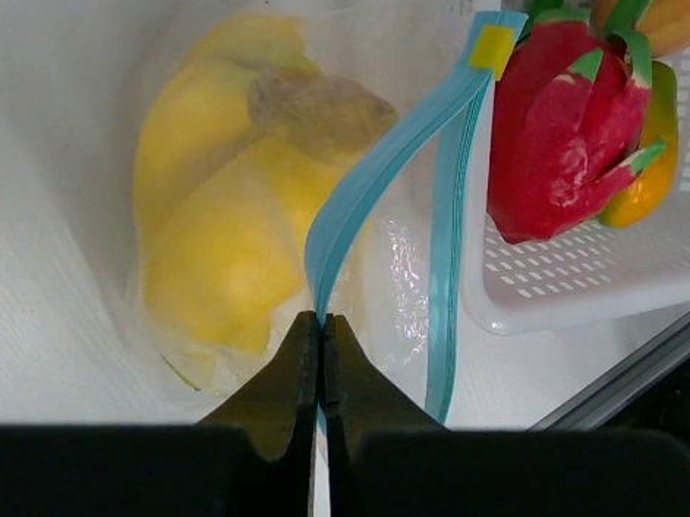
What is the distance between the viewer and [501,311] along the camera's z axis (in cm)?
28.5

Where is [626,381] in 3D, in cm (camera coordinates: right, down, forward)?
(25.7, 11.2, 52.5)

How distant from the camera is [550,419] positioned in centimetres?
49.5

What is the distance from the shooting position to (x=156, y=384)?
0.323 metres

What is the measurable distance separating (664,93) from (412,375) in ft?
0.792

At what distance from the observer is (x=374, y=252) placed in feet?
1.174

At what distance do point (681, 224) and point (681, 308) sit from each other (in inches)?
7.00

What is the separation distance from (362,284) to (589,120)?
0.159 meters

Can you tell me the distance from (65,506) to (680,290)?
38.0 centimetres

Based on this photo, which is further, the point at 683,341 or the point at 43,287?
the point at 683,341

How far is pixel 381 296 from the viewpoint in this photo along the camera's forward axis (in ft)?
1.215

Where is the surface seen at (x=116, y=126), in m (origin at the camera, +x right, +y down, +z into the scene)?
(-0.112, -0.065, 0.276)

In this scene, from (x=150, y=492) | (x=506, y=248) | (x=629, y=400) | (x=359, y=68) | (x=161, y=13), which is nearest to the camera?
(x=150, y=492)

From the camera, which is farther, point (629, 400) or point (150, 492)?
point (629, 400)

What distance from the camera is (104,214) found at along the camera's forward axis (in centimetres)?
28.6

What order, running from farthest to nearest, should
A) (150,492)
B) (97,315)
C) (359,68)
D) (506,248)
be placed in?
(506,248) → (359,68) → (97,315) → (150,492)

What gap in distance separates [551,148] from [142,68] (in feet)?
0.685

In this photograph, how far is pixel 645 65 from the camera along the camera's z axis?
295 mm

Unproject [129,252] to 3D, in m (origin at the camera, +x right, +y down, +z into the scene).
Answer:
(-0.113, -0.003, 0.296)

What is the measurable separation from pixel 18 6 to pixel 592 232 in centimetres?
35.6

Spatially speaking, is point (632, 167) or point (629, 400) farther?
point (629, 400)

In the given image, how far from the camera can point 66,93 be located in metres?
0.263

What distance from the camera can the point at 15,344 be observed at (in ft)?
0.929
